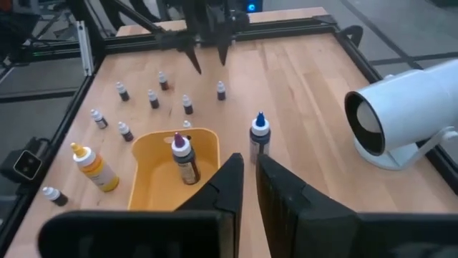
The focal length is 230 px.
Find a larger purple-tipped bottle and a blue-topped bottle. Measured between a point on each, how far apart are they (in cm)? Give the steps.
Larger purple-tipped bottle: at (182, 147), depth ~ 34.8 cm
Blue-topped bottle: at (260, 130), depth ~ 36.5 cm
Offset across the image ~ 12.1 cm
Depth offset = 36.5 - 34.8 = 1.7 cm
Distance = sqrt(offset across the image**2 + depth offset**2) = sqrt(12.1**2 + 1.7**2) = 12.2 cm
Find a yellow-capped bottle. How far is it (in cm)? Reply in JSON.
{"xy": [93, 165], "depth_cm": 36.1}
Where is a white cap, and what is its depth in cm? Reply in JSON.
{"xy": [187, 100], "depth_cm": 51.5}
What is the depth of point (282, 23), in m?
0.749
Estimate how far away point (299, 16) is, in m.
0.806
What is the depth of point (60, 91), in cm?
211.9
